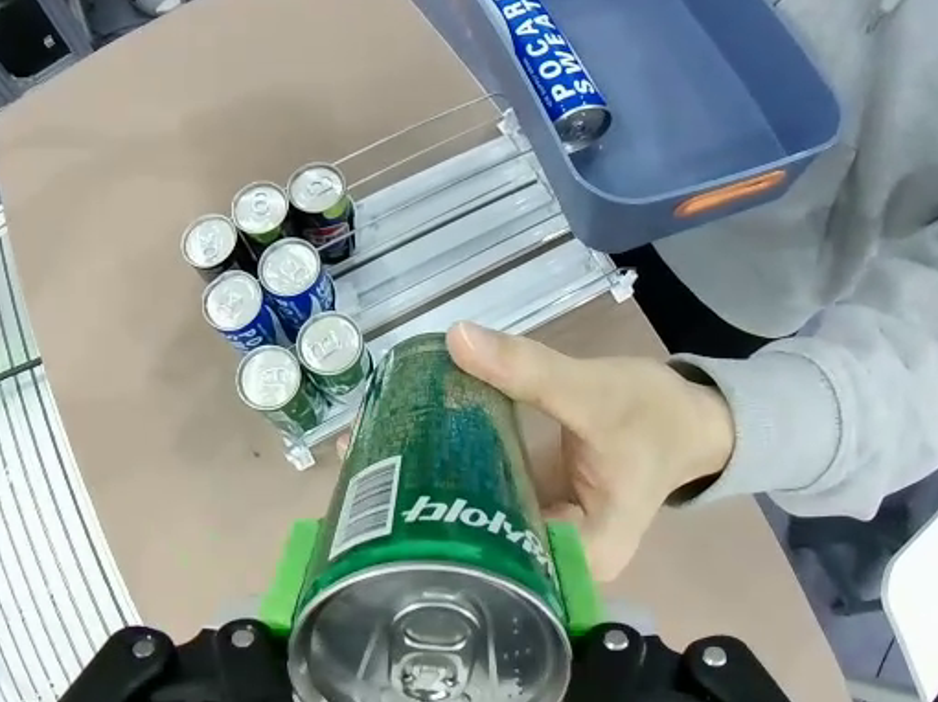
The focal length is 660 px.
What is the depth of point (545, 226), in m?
0.676
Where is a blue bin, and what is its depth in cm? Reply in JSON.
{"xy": [723, 109], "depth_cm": 44.9}
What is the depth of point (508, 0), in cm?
43.1
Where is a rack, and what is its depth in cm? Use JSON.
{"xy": [466, 237], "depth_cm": 67.6}
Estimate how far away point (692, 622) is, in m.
0.576
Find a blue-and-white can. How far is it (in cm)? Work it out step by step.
Position in the image: (295, 278)
Edges: (270, 298), (324, 270)
Size in pixels = √((324 - 270)² + (298 - 270)²) = 61 px
Physical size ≈ 4.9 cm
Depth = focal length × physical size / size in pixels = 660 × 4.9 / 61 = 53.0 cm
